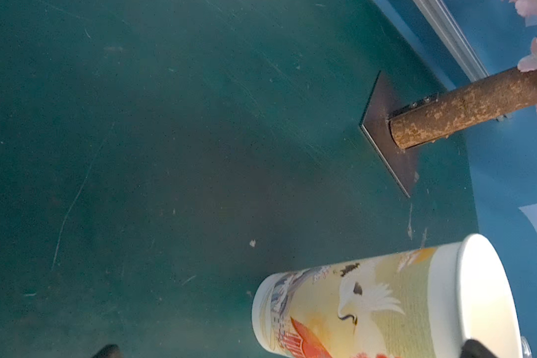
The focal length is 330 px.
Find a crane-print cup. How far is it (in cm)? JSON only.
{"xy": [382, 318], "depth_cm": 18.1}
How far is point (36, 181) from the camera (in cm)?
18.5
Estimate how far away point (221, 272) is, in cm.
25.3
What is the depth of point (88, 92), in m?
0.215
